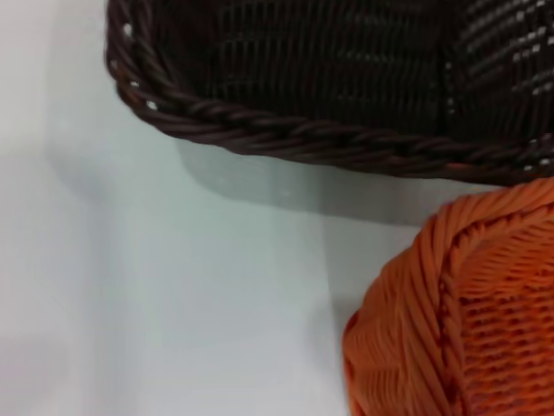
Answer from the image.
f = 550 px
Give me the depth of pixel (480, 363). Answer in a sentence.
The camera sees pixel (480, 363) at a depth of 29.4 cm.
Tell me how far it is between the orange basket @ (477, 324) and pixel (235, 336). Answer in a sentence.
The real-world distance between the orange basket @ (477, 324) and pixel (235, 336) is approximately 13.3 cm.
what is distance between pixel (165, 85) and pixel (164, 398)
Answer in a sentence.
Measured point to point, pixel (165, 85) and pixel (164, 398) are 15.5 cm apart.
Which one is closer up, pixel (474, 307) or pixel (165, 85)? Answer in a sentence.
Of pixel (474, 307) and pixel (165, 85), the lower depth value goes to pixel (165, 85).
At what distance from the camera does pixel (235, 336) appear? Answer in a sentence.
The image puts pixel (235, 336) at a depth of 27.5 cm.
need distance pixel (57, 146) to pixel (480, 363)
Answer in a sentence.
The distance separating pixel (57, 146) and pixel (480, 363) is roughly 24.5 cm.
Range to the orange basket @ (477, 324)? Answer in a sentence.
The orange basket @ (477, 324) is at a depth of 30.1 cm.
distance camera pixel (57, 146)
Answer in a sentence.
The range from the camera to pixel (57, 146) is 27.0 cm.
